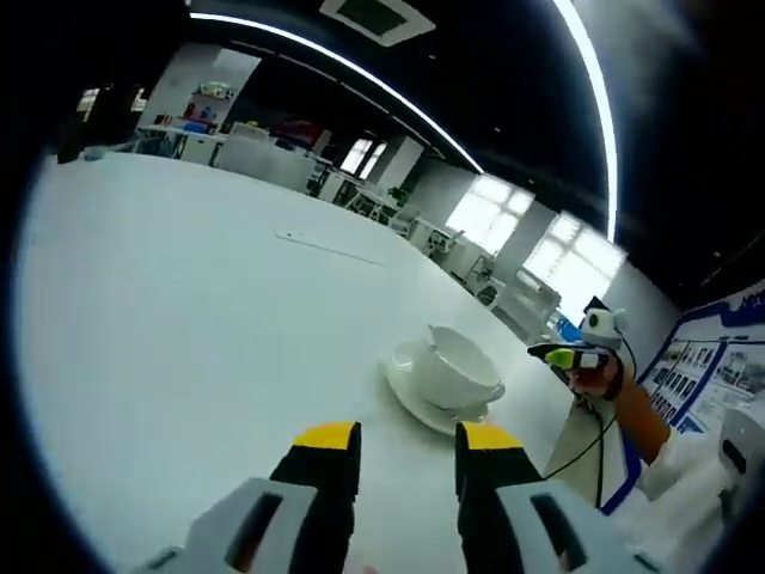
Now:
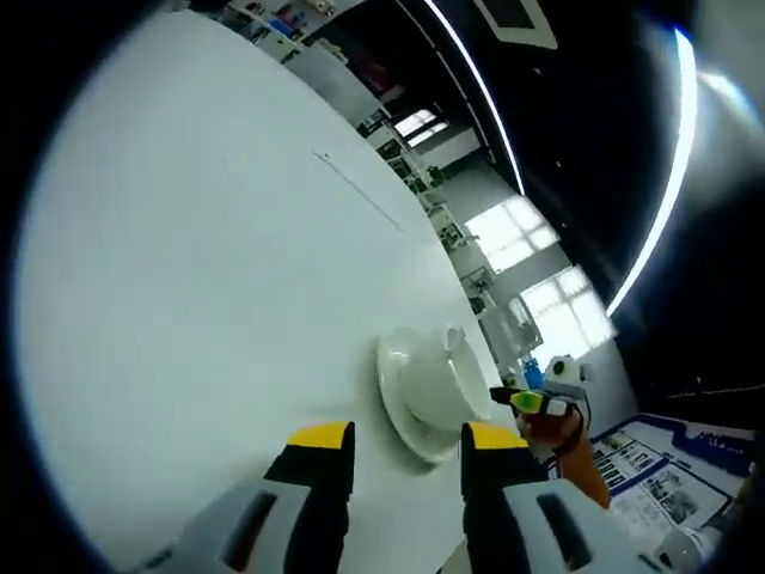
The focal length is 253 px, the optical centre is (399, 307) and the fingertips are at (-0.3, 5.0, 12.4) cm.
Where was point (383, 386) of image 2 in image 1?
[398, 393]
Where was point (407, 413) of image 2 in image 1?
[429, 406]
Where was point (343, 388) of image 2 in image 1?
[363, 404]
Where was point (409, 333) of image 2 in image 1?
[407, 345]
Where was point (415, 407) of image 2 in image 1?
[436, 399]
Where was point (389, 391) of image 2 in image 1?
[405, 395]
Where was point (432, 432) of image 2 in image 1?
[460, 413]
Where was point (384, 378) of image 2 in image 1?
[397, 387]
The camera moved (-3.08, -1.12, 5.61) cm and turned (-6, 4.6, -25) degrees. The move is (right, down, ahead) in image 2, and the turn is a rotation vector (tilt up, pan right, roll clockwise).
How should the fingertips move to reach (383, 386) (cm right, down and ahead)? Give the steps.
Same point in image 1: (398, 393)
Lens distortion: too large to triangulate
Depth ≈ 19.8 cm
Right of the camera ≈ -1.3 cm
Down from the camera ≈ 6.4 cm
Offset = (right, down, depth) − fingertips = (-1.3, 6.4, 19.8) − (-0.3, 5.0, 12.4) = (-1.0, 1.4, 7.4) cm
Would the fingertips close on that exact spot? no
